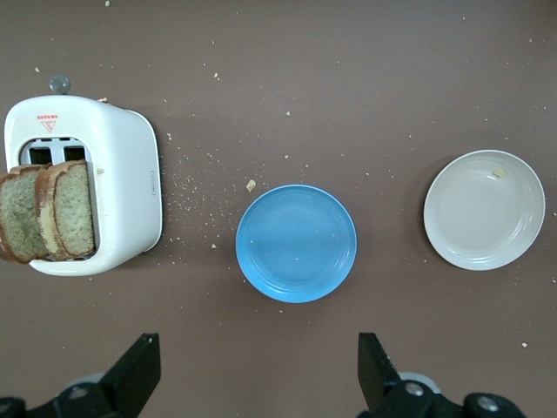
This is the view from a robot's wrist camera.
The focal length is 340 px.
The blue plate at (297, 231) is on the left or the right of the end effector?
right
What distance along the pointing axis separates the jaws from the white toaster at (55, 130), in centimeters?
about 24.2 centimeters
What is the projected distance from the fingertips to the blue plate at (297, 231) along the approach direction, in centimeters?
about 40.4 centimeters
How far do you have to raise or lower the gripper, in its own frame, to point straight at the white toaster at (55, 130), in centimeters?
up: 13.9 centimeters
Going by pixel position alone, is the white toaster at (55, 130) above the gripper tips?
yes
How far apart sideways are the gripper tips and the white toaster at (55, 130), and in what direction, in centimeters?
left: 25.7 centimeters
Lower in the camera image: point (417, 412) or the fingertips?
point (417, 412)
